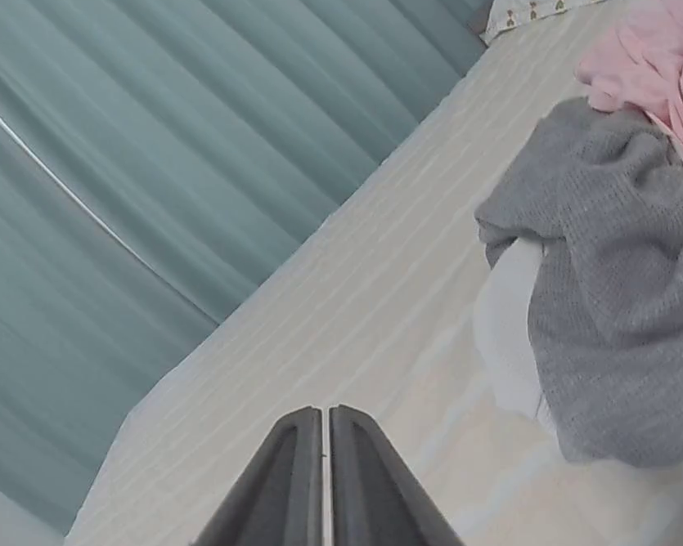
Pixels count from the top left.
* **depth of the point at x=164, y=134 (metres):** 1.22
* **the point at x=69, y=103 range from camera (metres):** 1.14
* **the point at x=73, y=490/the point at x=366, y=53 closer to camera:** point at x=366, y=53
* **lens-to-point at x=94, y=293 distance (metres):** 1.40
* **the point at x=92, y=329 observed depth (metres):** 1.46
